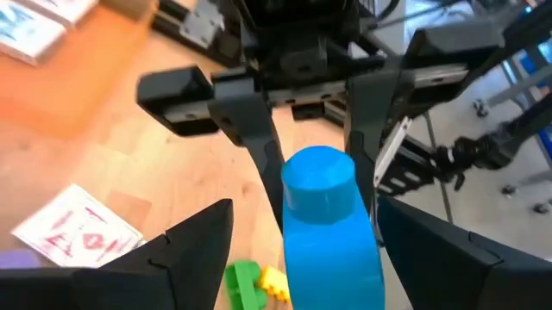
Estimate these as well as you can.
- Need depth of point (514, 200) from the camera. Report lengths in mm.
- 2920 mm
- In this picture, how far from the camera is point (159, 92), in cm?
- 14.8 cm
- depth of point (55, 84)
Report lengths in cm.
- 34.6 cm
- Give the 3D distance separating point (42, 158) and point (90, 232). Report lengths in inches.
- 4.2 in
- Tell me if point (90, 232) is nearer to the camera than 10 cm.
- no
